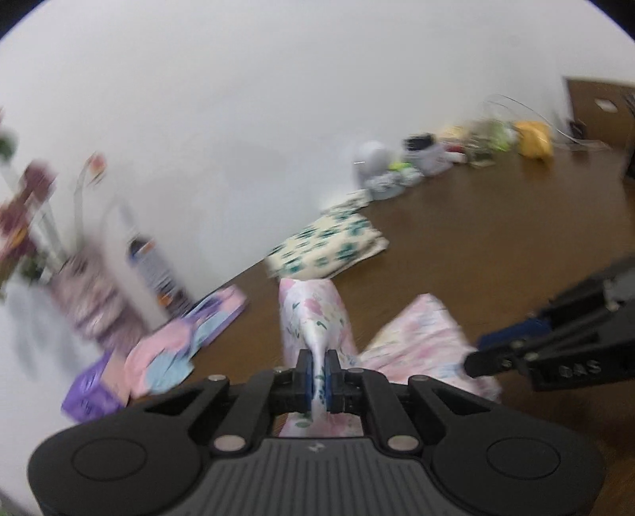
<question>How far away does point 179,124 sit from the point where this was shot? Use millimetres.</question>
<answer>487</answer>
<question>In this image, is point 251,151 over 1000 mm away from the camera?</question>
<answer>No.</answer>
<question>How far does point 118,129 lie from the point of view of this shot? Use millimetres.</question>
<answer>438</answer>
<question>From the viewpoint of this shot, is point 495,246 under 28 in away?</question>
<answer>Yes.</answer>
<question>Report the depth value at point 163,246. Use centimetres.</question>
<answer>56.3</answer>
